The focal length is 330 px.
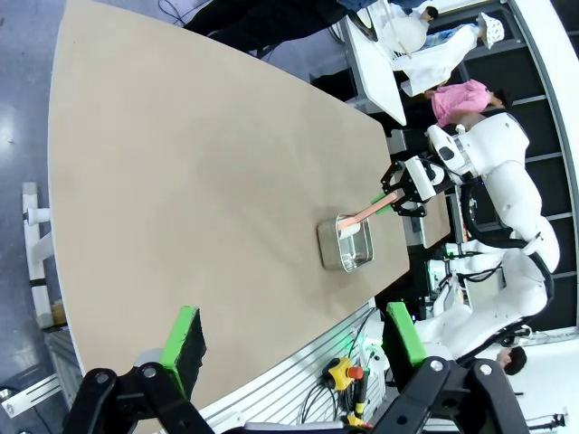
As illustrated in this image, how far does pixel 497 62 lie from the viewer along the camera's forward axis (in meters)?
3.860

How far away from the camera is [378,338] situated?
1094 millimetres

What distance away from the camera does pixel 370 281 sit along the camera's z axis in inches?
35.41

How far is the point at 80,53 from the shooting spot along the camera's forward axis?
32.6 centimetres

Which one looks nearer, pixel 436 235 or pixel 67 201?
pixel 67 201

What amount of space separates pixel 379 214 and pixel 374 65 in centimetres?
91.0

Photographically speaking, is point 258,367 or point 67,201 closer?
point 67,201

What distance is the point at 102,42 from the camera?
35.2 centimetres

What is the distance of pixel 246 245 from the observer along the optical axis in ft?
1.743

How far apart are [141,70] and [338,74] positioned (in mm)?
2667

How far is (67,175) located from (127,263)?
0.126 meters

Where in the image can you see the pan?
[345, 244]

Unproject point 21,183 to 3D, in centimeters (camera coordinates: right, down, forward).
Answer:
(-94.5, -13.5, 87.8)

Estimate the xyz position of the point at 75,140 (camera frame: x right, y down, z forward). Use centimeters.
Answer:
(-25.1, -9.6, 32.1)

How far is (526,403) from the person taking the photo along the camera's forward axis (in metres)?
0.856

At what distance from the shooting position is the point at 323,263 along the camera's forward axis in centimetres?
71.1

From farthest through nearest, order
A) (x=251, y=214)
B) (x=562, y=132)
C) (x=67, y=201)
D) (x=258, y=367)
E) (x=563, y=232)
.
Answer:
(x=563, y=232) > (x=562, y=132) > (x=251, y=214) > (x=258, y=367) > (x=67, y=201)

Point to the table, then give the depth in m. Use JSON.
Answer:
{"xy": [199, 163], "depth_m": 0.476}

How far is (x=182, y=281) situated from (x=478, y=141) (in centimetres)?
56.0
